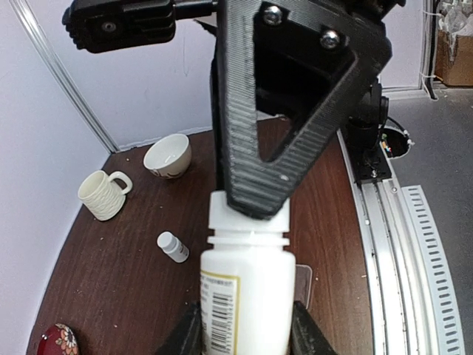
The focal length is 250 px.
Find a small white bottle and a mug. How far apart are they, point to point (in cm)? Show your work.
Small white bottle: pixel (171, 245), depth ≈ 38.0 cm
Mug: pixel (100, 194), depth ≈ 50.5 cm
Difference in the image plane ≈ 22.4 cm
Depth difference = 50.5 - 38.0 = 12.5 cm
Total distance = √(difference in the image plane² + depth difference²) = √(22.4² + 12.5²) = 25.7 cm
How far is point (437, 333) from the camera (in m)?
0.215
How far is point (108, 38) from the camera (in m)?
0.096
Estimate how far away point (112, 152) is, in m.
0.807
